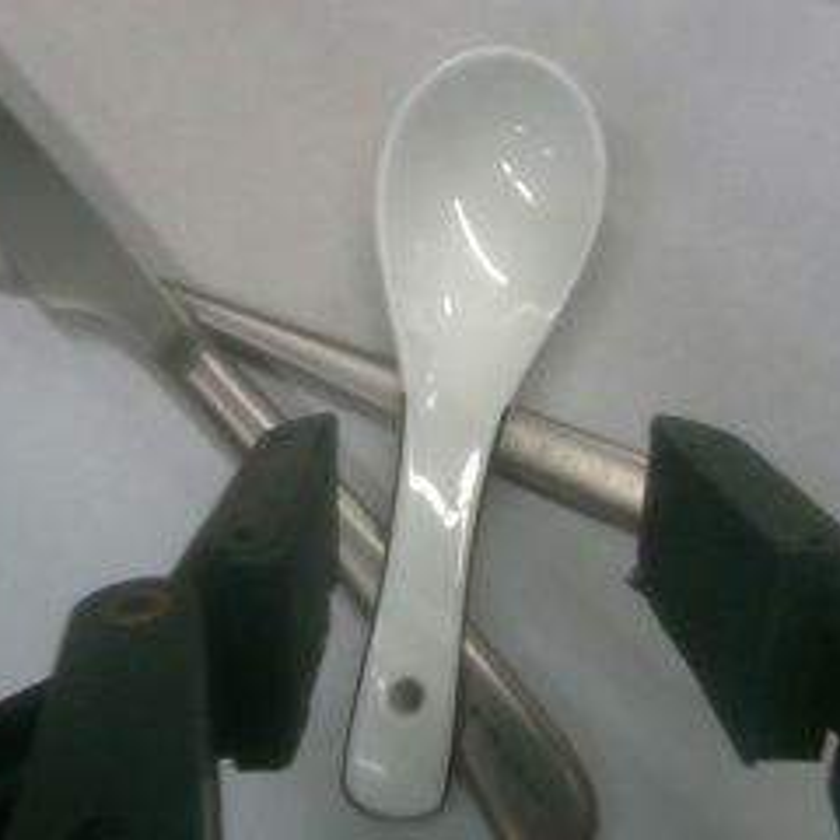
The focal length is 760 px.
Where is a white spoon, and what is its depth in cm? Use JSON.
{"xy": [491, 155], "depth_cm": 15.1}
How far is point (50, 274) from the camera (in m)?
0.158
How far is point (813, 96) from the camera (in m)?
0.158
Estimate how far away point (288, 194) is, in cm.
16.3
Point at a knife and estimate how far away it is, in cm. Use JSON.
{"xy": [71, 257], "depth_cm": 15.9}
